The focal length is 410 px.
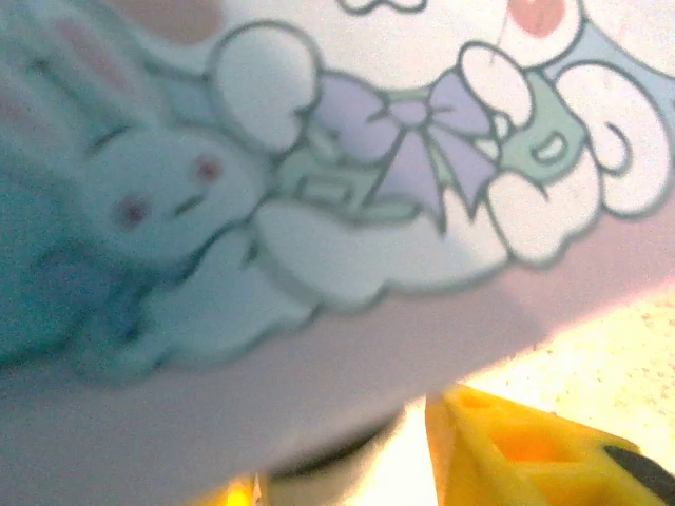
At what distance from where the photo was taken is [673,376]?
16.0cm

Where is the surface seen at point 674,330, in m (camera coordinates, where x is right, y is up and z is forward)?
(0.136, -0.032, 0.164)

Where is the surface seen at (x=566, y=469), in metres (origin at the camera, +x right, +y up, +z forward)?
(0.032, -0.031, 0.057)

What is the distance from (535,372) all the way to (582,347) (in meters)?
0.02

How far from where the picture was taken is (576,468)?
0.06 m

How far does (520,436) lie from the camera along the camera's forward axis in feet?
0.23

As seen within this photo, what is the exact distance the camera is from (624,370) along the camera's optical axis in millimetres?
151

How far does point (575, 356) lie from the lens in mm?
144

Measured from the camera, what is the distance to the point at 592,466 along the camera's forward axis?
0.06 metres

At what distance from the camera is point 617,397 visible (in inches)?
5.83

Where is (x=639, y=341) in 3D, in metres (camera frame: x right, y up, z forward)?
(0.116, -0.034, 0.156)

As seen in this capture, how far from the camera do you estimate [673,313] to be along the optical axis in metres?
0.17

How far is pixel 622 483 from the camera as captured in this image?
2.13 inches
